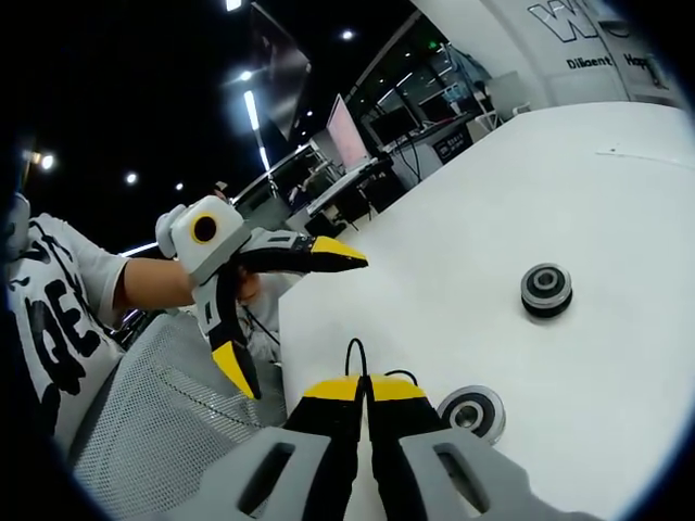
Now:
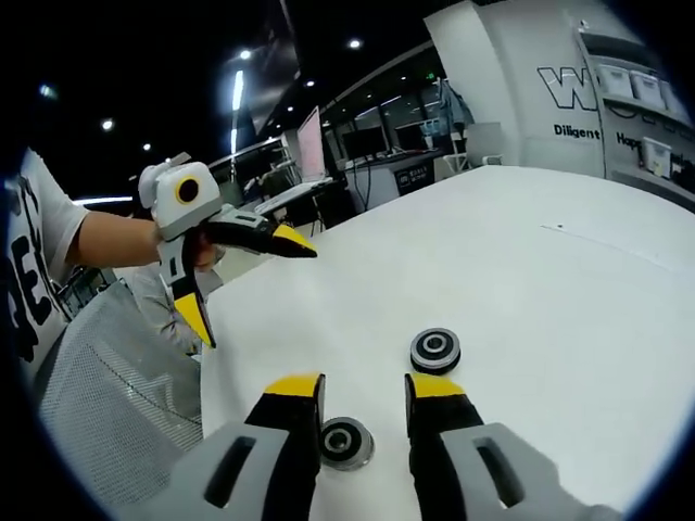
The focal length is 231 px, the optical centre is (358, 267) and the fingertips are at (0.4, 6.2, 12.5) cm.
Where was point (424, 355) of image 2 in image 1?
[537, 294]
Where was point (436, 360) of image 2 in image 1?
[550, 298]
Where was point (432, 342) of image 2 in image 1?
[543, 279]
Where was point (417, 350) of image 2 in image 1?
[529, 290]
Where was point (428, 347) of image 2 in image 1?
[540, 285]
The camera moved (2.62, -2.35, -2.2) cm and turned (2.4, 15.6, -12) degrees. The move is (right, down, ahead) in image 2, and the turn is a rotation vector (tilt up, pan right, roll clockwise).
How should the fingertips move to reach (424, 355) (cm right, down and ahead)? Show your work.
In image 1: (537, 294)
Lens distortion: too large to triangulate
Depth ≈ 17.0 cm
Right of the camera ≈ 5.3 cm
Down from the camera ≈ 7.1 cm
Offset = (right, down, depth) - fingertips = (5.3, 7.1, 17.0) - (0.4, 6.2, 12.5) = (4.9, 0.9, 4.5) cm
Between the fingers? no
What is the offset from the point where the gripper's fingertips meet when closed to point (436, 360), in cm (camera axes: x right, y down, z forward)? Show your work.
In image 1: (550, 298)
Lens distortion: too large to triangulate
Depth ≈ 16.1 cm
Right of the camera ≈ 6.0 cm
Down from the camera ≈ 7.3 cm
Offset = (right, down, depth) - fingertips = (6.0, 7.3, 16.1) - (0.4, 6.2, 12.5) = (5.6, 1.1, 3.6) cm
Between the fingers? no
